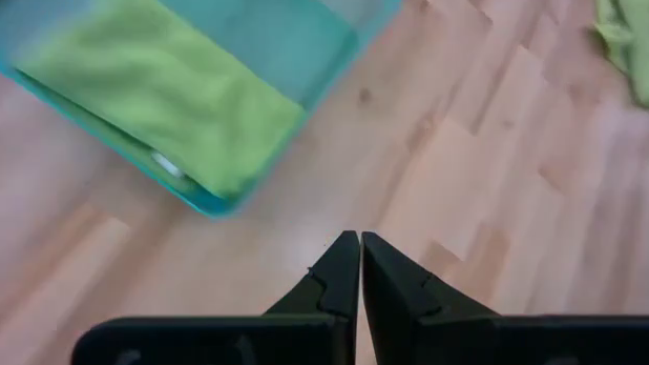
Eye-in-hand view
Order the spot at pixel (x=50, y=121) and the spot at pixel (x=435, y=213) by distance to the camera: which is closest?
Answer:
spot at pixel (x=50, y=121)
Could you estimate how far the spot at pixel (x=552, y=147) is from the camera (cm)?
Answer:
39.6
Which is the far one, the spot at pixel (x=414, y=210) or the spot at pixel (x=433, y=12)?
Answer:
spot at pixel (x=433, y=12)
